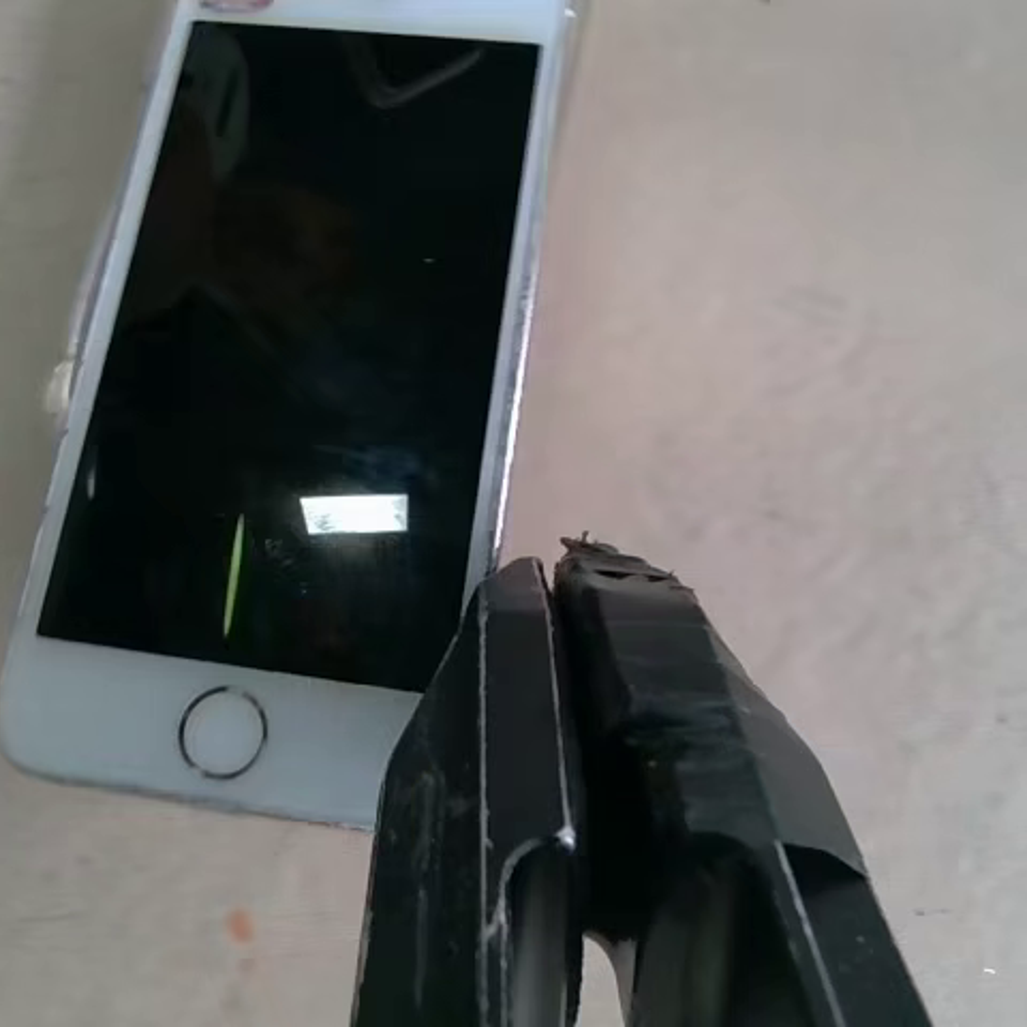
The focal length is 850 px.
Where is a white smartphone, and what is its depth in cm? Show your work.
Location: (268, 540)
Endpoints: (81, 339), (511, 433)
Apparent size = √((511 − 81)² + (433 − 339)²) = 440 px
Actual size ≈ 5.4 cm
Depth = focal length × actual size / apparent size = 850 × 5.4 / 440 = 10.4 cm
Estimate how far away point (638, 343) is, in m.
0.118
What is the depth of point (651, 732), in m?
0.062
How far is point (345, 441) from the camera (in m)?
0.099
